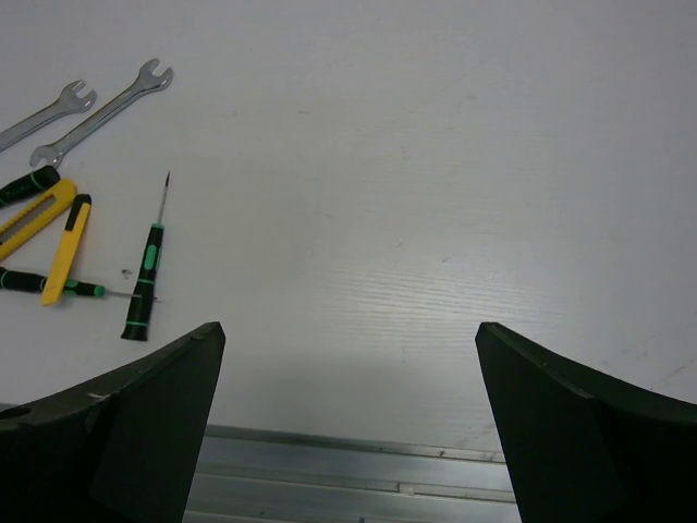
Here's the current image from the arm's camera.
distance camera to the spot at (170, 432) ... 0.107m
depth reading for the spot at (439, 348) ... 0.344m
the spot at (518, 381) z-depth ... 0.111m
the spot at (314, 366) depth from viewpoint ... 0.344m
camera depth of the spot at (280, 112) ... 0.383m
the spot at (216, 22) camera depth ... 0.403m
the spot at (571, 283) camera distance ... 0.349m
